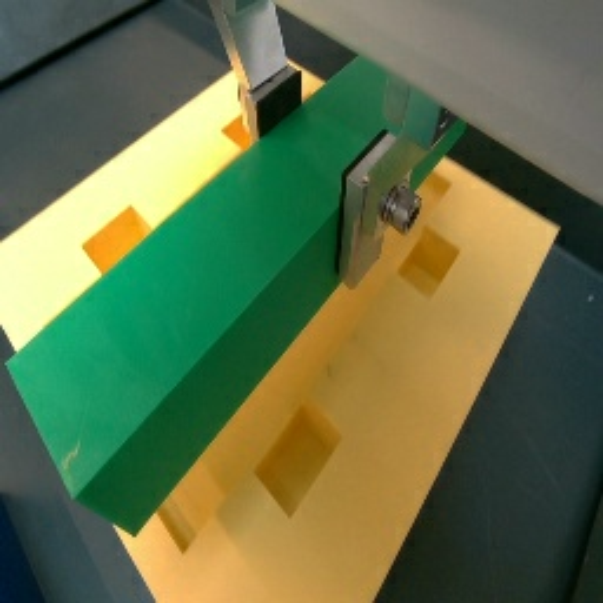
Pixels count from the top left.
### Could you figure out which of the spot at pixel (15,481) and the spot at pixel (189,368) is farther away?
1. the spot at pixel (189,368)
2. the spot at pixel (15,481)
2.

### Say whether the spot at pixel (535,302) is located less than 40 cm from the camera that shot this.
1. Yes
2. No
1.

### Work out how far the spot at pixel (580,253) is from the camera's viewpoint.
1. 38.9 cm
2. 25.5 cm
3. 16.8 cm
2.

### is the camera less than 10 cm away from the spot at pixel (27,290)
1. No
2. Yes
1.

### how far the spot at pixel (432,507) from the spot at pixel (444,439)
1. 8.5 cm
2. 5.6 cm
2.

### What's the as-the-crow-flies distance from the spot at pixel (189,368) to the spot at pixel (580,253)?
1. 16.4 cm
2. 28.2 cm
2.

